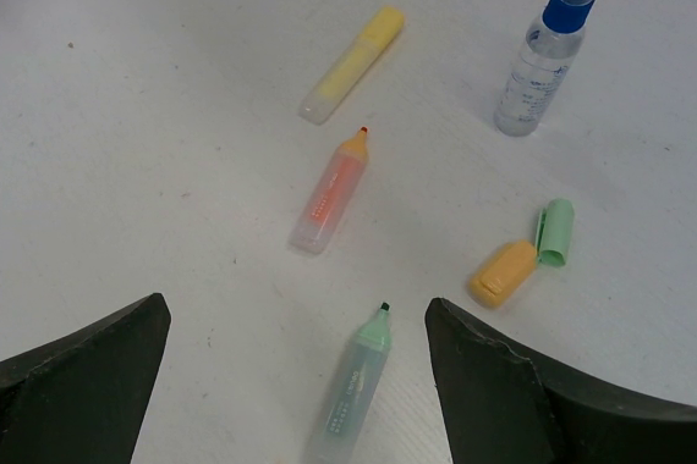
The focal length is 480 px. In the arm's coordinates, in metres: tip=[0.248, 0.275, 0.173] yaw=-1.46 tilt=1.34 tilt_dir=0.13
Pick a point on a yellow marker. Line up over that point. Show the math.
Yellow marker: pixel (384, 26)
Going straight down, the gripper lands at: (326, 394)
Error right in the image ≈ 0.050 m
Error up in the image ≈ 0.277 m
Image right, in the arm's axes = (cos(yaw), sin(yaw)) = (cos(-1.46), sin(-1.46)) = (0.111, -0.994)
Image up, in the arm's axes = (-sin(yaw), cos(yaw)) = (0.994, 0.111)
Move = error right · image right + error up · image up = 0.050 · (0.111, -0.994) + 0.277 · (0.994, 0.111) = (0.281, -0.019) m
Target = tip + move = (0.248, 0.275) + (0.281, -0.019) = (0.529, 0.256) m
Distance to move = √(0.281² + (-0.019)²) = 0.282 m
Lined up to begin with (within 0.02 m)? 0.282 ≥ 0.02, so no
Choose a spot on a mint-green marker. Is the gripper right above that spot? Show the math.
Mint-green marker: pixel (357, 377)
Going straight down, the gripper lands at: (326, 394)
Error right in the image ≈ 0.019 m
Error up in the image ≈ 0.007 m
Image right, in the arm's axes = (cos(yaw), sin(yaw)) = (cos(-1.46), sin(-1.46)) = (0.111, -0.994)
Image up, in the arm's axes = (-sin(yaw), cos(yaw)) = (0.994, 0.111)
Move = error right · image right + error up · image up = 0.019 · (0.111, -0.994) + 0.007 · (0.994, 0.111) = (0.009, -0.018) m
Target = tip + move = (0.248, 0.275) + (0.009, -0.018) = (0.257, 0.257) m
Distance to move = √(0.009² + (-0.018)²) = 0.02012 m
Lined up (within 0.02 m)? 0.02012 ≥ 0.02, so no
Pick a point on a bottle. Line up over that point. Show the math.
Bottle: pixel (555, 34)
Going straight down, the gripper lands at: (326, 394)
Error right in the image ≈ 0.137 m
Error up in the image ≈ 0.180 m
Image right, in the arm's axes = (cos(yaw), sin(yaw)) = (cos(-1.46), sin(-1.46)) = (0.111, -0.994)
Image up, in the arm's axes = (-sin(yaw), cos(yaw)) = (0.994, 0.111)
Move = error right · image right + error up · image up = 0.137 · (0.111, -0.994) + 0.180 · (0.994, 0.111) = (0.194, -0.116) m
Target = tip + move = (0.248, 0.275) + (0.194, -0.116) = (0.442, 0.159) m
Distance to move = √(0.194² + (-0.116)²) = 0.226 m
Lined up to begin with (within 0.02 m)? 0.226 ≥ 0.02, so no
